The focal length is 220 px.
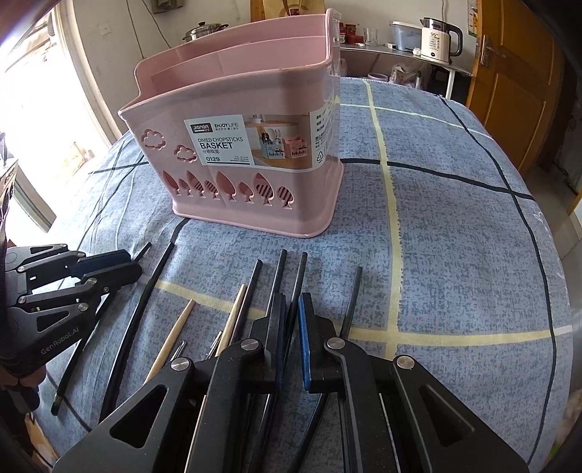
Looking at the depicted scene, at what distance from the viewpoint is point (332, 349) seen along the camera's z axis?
74 millimetres

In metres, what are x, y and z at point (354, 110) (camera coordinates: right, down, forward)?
(0.091, -0.189, 0.264)

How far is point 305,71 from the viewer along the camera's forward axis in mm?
69

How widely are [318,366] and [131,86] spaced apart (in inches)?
61.86

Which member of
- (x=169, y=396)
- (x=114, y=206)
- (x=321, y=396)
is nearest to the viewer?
(x=169, y=396)

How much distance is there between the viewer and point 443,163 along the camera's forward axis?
0.597 feet

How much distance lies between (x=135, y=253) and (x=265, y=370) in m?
0.16

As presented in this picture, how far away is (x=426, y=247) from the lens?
0.13m

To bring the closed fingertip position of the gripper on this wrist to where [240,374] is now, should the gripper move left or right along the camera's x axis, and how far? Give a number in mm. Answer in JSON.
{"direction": "left", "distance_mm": 16}

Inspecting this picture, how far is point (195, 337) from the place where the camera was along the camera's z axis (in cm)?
12.2

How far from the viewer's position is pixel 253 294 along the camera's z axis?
0.440ft

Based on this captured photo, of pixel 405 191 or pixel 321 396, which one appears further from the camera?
pixel 405 191

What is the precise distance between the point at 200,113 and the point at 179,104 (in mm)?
14

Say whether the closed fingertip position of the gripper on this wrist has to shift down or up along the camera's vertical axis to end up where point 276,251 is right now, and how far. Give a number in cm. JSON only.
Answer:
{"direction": "up", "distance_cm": 3.2}

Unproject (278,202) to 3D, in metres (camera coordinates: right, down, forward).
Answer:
(-0.007, -0.027, 0.141)

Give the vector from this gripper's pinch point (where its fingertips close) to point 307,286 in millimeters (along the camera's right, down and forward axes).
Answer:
(10, -12, 3)

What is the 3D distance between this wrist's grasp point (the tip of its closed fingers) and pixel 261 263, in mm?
34

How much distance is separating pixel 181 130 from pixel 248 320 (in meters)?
0.12

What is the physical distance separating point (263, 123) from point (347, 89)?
326mm

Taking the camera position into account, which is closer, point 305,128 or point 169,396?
point 169,396

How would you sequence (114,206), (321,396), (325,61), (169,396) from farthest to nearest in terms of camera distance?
(114,206), (321,396), (325,61), (169,396)

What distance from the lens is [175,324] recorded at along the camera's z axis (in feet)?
0.41

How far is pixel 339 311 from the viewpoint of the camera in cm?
12.0

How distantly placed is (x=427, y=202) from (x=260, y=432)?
19.7 cm

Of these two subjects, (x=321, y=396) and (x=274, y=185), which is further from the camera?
(x=274, y=185)

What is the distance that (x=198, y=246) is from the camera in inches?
6.26

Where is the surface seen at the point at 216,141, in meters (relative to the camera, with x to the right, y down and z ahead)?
(-0.040, -0.057, 0.110)
